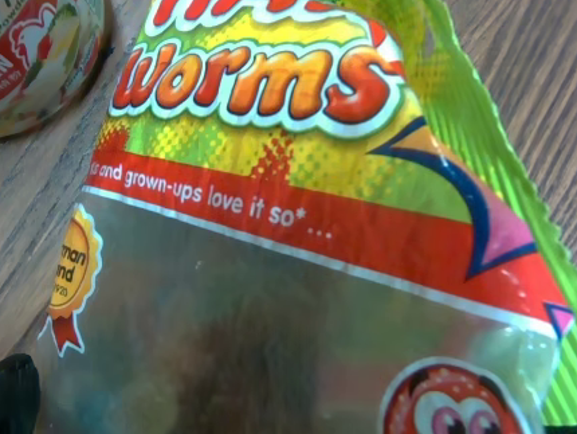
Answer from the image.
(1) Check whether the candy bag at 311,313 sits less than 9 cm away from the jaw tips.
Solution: Yes.
